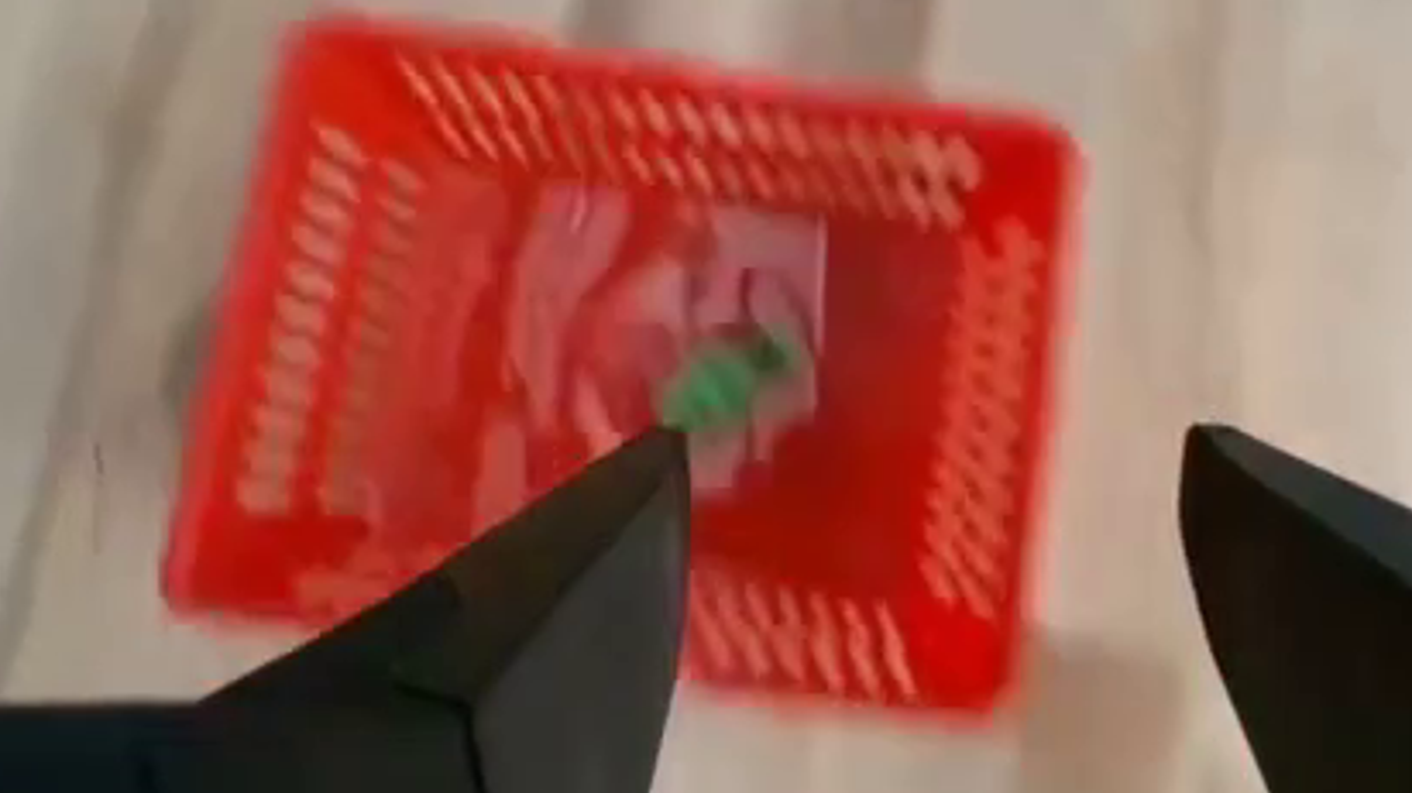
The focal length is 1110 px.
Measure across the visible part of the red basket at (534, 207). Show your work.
Actual span ~ 14.7 cm
Edge pixels: (223, 304), (1046, 420)
Span in pixels = sqrt((1046 - 223)**2 + (420 - 304)**2) = 831 px
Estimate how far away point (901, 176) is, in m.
0.235
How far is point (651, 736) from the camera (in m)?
0.090
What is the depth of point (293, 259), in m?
0.206
